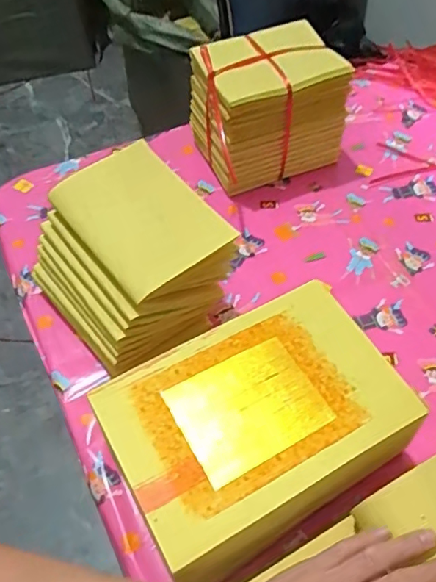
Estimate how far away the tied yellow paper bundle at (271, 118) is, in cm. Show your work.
Opposite edges: (271, 27), (271, 184)
Real size ≈ 19.5 cm
Size in pixels = 184 - 27 = 157 px
Focal length ≈ 530 px
Distance from the camera = focal length × real size / size in pixels = 530 × 19.5 / 157 = 65.8 cm
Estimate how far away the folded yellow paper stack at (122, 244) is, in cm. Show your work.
Opposite edges: (72, 174), (201, 333)
Real size ≈ 19.9 cm
Size in pixels = √((201 - 72)² + (333 - 174)²) = 205 px
Distance from the camera = focal length × real size / size in pixels = 530 × 19.9 / 205 = 51.4 cm
